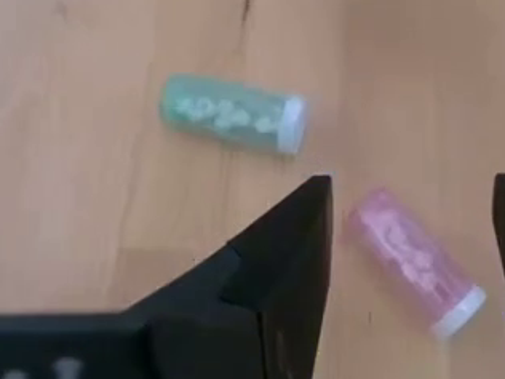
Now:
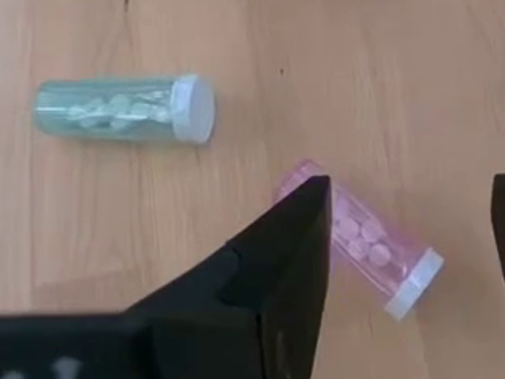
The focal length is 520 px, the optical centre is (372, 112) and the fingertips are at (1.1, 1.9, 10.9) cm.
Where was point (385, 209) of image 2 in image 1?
[437, 242]
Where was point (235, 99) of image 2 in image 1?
[322, 124]
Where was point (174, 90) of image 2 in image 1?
[287, 108]
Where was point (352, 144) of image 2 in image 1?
[417, 182]
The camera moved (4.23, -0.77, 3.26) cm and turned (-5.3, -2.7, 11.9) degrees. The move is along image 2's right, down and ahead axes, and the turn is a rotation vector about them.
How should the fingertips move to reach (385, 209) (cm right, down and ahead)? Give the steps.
In image 1: (437, 242)
Lens distortion: small
With the camera's turn undone = (437, 242) rotated by (5.3, 2.7, -11.9) degrees = (481, 175)
Parallax in x = 481 − 385 = 96 px
Pixels from centre = 481 − 372 = 109 px
Depth = (focal length × move right − pixels from centre × move ahead) / parallax = (520 × 4.23 − 109 × 3.26) / 96 = (2199.6 − 355.34) / 96 = 1844.26 / 96 = 19.2 cm
Right of the camera = (x − centre x) × depth / focal length = (385 − 372) × 19.2 / 520 = 0.5 cm
Down from the camera = (y − centre y) × depth / focal length = (209 − 112) × 19.2 / 520 = 3.6 cm
Offset = (right, down, depth) − fingertips = (0.5, 3.6, 19.2) − (1.1, 1.9, 10.9) = (-0.6, 1.7, 8.3) cm
Between the fingers? no
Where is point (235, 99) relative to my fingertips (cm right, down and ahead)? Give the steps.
In image 1: (322, 124)
Lens distortion: small
With the camera's turn undone = (322, 124) rotated by (5.3, 2.7, -11.9) degrees = (345, 84)
Parallax in x = 345 − 235 = 110 px
Pixels from centre = 345 − 372 = -27 px
Depth = (focal length × move right − pixels from centre × move ahead) / parallax = (520 × 4.23 − (-27) × 3.26) / 110 = (2199.6 − (-88.02)) / 110 = 2287.62 / 110 = 20.8 cm
Right of the camera = (x − centre x) × depth / focal length = (235 − 372) × 20.8 / 520 = -5.5 cm
Down from the camera = (y − centre y) × depth / focal length = (99 − 112) × 20.8 / 520 = -0.5 cm
Offset = (right, down, depth) − fingertips = (-5.5, -0.5, 20.8) − (1.1, 1.9, 10.9) = (-6.6, -2.4, 9.9) cm
Between the fingers? no
